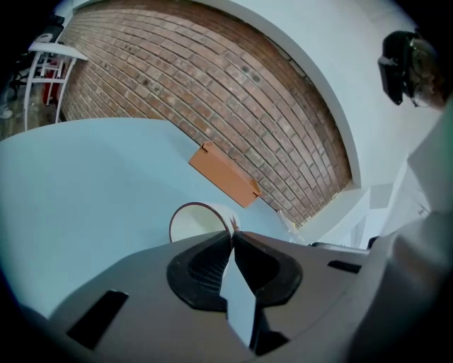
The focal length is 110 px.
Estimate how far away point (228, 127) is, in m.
0.483
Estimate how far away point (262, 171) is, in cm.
58.1
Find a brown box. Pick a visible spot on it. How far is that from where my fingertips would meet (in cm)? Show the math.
Where the fingertips would meet: at (235, 229), depth ~ 11.0 cm
Brown box: at (209, 160), depth ~ 29.9 cm
Ahead = object depth - fingertip depth = 29.9 - 11.0 = 18.9 cm
Right of the fingertips ~ -6.0 cm
Down from the fingertips ~ -10.9 cm
Distance = sqrt(ahead**2 + right**2 + down**2) = sqrt(18.9**2 + (-6.0)**2 + (-10.9)**2) = 22.6 cm
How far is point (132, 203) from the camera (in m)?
0.115
